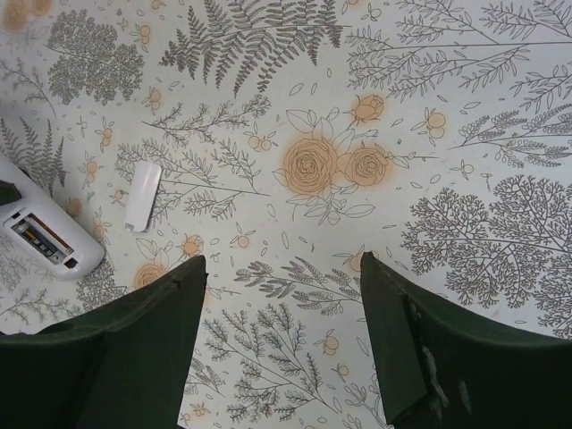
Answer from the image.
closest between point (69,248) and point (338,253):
Point (338,253).
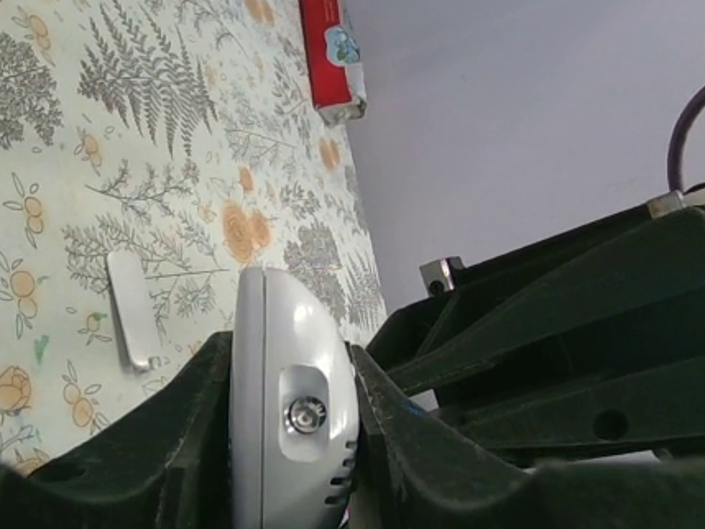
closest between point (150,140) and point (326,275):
Point (150,140).
